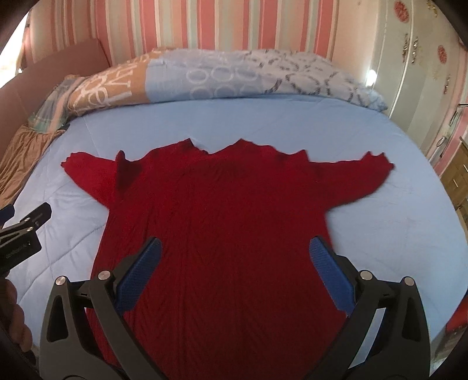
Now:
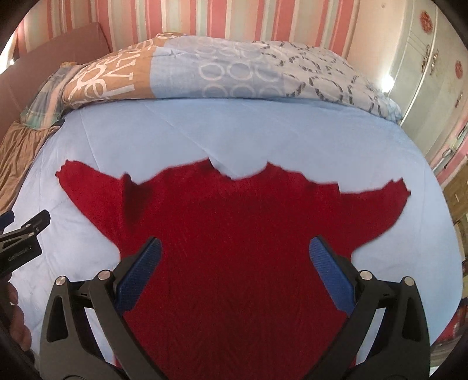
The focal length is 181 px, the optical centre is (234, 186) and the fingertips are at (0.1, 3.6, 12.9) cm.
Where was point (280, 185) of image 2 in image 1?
[252, 156]
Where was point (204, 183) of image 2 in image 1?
[186, 158]
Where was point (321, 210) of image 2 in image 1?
[290, 174]
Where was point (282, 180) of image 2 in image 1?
[254, 152]
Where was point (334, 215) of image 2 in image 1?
[304, 178]
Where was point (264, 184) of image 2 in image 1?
[237, 156]
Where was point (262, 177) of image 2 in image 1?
[235, 151]
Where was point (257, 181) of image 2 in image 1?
[231, 154]
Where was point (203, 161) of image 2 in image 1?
[185, 141]
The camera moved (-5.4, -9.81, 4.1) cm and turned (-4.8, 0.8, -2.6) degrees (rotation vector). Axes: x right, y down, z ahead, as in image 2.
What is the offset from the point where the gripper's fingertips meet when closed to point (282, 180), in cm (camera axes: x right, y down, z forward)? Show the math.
In image 1: (254, 152)
Lens distortion: small
Corrected for the turn = (254, 152) rotated by (4.8, -0.8, 2.6) degrees = (254, 137)
Parallax in y = 137 - 180 = -43 px
Pixels from centre = 137 - 186 = -49 px
Depth = (focal length × move down - pixels from centre × move ahead) / parallax = (181 × (-9.81) - (-49) × 4.1) / (-43) = (-1775.61 - (-200.9)) / (-43) = -1574.71 / (-43) = 36.6 cm
Right of the camera ≈ 10.0 cm
Down from the camera ≈ -1.4 cm
From the fingertips = (right, down, depth) - fingertips = (10.0, -1.4, 36.6) - (0.1, 3.6, 12.9) = (9.9, -5.0, 23.7) cm
Between the fingers? no
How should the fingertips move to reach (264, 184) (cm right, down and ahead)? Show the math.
In image 1: (237, 156)
Lens distortion: small
Corrected for the turn = (237, 156) rotated by (4.8, -0.8, 2.6) degrees = (236, 140)
Parallax in y = 140 - 184 = -44 px
Pixels from centre = 140 - 186 = -46 px
Depth = (focal length × move down - pixels from centre × move ahead) / parallax = (181 × (-9.81) - (-46) × 4.1) / (-44) = (-1775.61 - (-188.6)) / (-44) = -1587.01 / (-44) = 36.1 cm
Right of the camera = (x - centre x) × depth / focal length = (264 - 234) × 36.1 / 181 = 6.0 cm
Down from the camera = (y - centre y) × depth / focal length = (184 - 186) × 36.1 / 181 = -0.4 cm
From the fingertips = (right, down, depth) - fingertips = (6.0, -0.4, 36.1) - (0.1, 3.6, 12.9) = (5.9, -4.0, 23.2) cm
Between the fingers? no
